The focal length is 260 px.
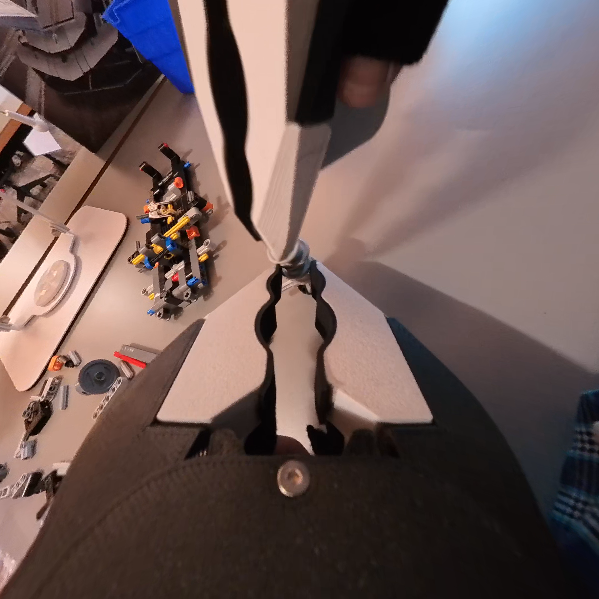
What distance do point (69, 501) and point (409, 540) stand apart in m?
0.061

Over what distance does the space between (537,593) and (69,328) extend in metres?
0.386

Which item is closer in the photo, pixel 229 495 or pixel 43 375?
pixel 229 495

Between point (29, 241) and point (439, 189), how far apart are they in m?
0.625

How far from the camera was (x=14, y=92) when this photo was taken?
36.2 cm

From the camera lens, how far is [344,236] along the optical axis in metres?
0.177

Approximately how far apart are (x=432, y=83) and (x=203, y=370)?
0.240m

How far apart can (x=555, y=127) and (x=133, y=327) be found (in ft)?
1.084

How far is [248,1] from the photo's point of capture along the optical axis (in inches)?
2.33

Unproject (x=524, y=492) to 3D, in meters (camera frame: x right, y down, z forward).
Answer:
(0.043, 0.037, 0.052)

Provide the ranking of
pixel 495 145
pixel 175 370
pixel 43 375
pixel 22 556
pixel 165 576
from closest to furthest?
pixel 165 576
pixel 175 370
pixel 495 145
pixel 22 556
pixel 43 375

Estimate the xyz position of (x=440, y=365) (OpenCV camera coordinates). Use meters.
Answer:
(0.041, 0.019, 0.078)

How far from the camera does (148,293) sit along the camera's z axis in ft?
0.789

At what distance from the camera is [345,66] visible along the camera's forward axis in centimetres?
7.0

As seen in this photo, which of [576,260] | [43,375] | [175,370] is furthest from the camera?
[43,375]

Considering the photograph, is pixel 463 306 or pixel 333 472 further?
pixel 463 306

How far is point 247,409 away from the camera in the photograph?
0.225ft

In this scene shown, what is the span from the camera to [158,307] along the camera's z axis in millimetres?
212

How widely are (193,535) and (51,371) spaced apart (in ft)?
1.126

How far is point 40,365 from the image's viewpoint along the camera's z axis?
28.6cm

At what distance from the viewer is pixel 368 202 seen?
0.582 ft

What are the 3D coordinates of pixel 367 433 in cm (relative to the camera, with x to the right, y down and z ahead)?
(1.5, 3.0, 6.0)
